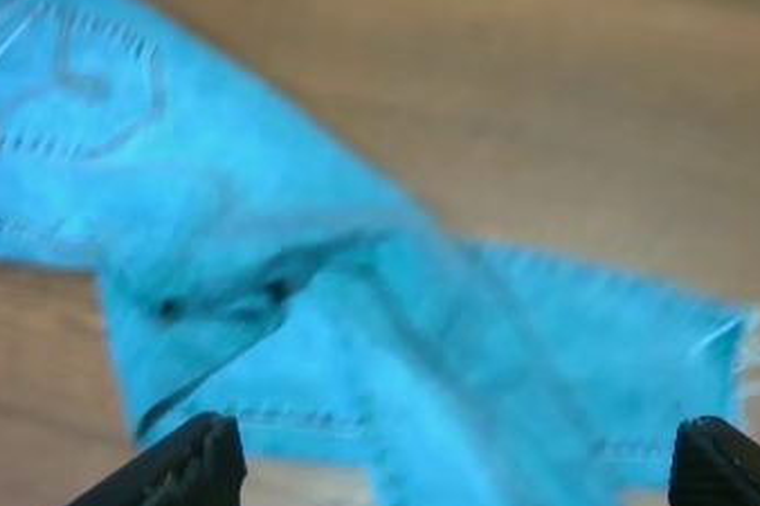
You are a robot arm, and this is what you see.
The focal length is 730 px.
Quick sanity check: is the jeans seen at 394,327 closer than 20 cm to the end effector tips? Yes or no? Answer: no
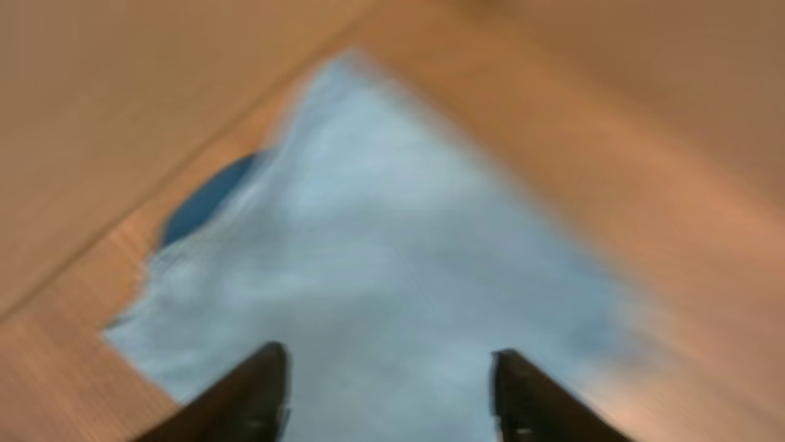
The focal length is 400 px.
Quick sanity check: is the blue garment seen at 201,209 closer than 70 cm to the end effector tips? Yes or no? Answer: yes
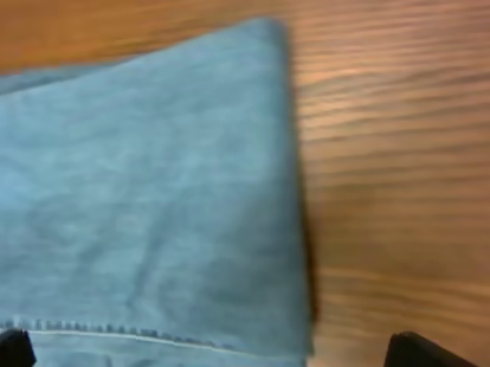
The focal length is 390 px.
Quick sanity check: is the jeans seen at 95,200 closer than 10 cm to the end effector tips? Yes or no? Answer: no
